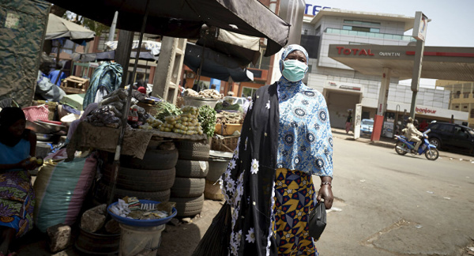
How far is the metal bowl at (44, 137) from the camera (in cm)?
574.6
